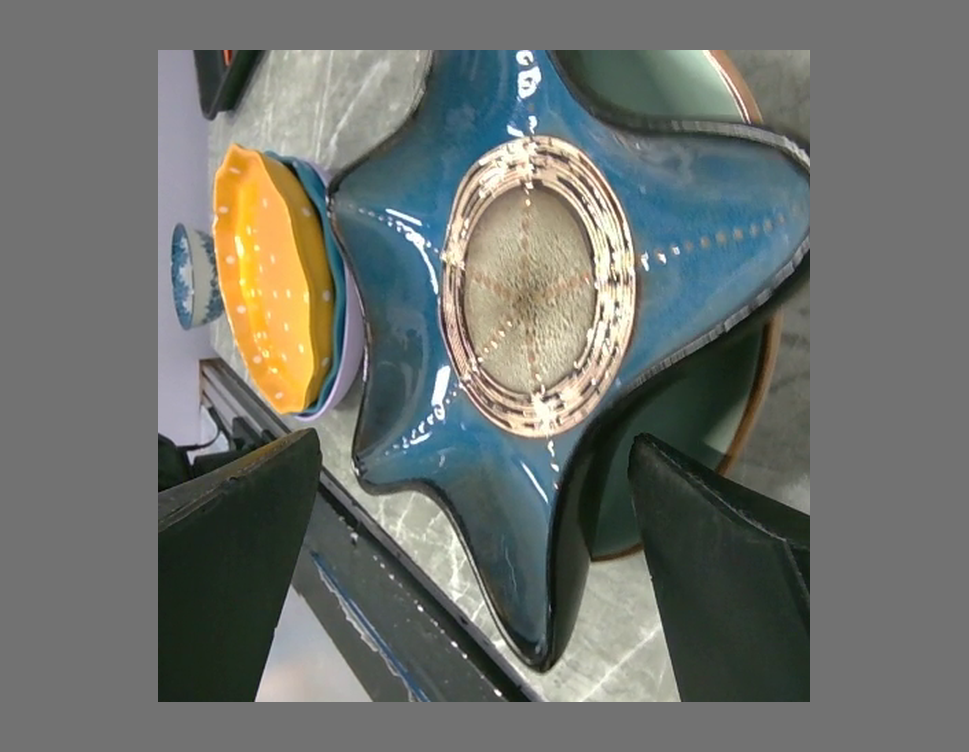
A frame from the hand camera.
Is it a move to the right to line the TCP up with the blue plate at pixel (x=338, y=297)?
nope
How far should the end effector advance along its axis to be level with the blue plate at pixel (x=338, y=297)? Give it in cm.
17.5 cm in the pointing direction.
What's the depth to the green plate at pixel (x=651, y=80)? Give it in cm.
Close to 14.2 cm.
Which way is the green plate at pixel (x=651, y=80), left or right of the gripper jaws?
Going by the photo, right.
